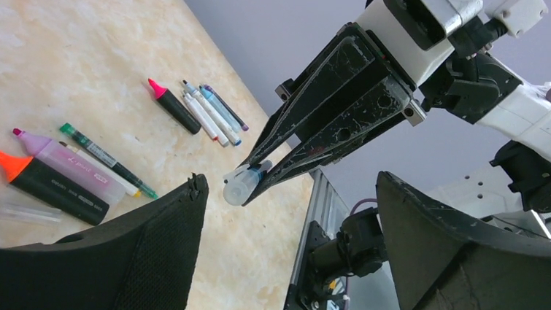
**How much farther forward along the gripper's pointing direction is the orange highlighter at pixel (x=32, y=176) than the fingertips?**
5.3 centimetres

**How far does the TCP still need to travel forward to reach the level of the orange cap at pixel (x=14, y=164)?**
5.9 centimetres

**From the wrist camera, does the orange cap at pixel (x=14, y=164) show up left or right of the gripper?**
Left

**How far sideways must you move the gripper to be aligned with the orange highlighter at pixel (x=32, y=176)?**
20.6 centimetres to the left

